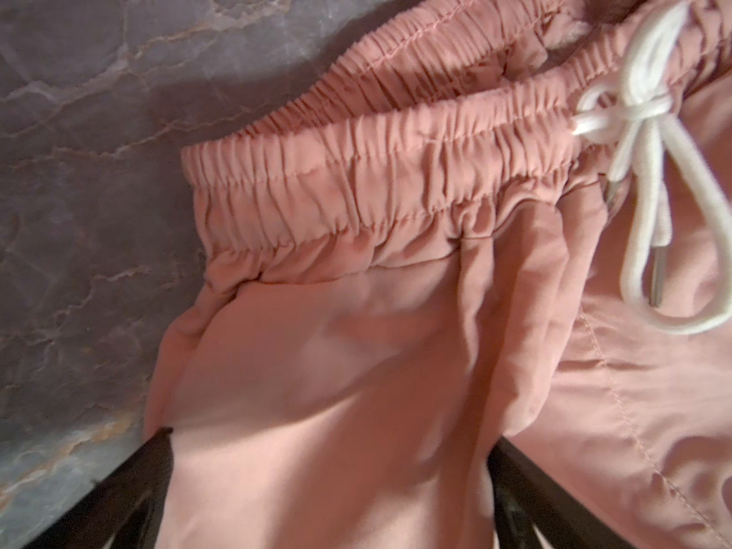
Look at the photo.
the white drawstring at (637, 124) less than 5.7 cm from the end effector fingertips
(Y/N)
N
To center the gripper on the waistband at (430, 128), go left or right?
right
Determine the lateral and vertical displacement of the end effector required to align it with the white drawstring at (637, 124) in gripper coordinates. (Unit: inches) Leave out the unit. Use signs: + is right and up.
[3.6, 3.3]
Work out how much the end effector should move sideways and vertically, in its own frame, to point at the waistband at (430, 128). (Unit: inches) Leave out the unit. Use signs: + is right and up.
[1.3, 3.2]
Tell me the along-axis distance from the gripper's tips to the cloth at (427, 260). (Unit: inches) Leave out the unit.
1.1
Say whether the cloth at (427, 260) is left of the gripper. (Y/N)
N
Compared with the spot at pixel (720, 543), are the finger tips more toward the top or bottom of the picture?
top
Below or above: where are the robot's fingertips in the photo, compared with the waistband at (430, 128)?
below
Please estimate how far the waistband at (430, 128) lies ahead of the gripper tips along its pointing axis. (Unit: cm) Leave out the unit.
3.6
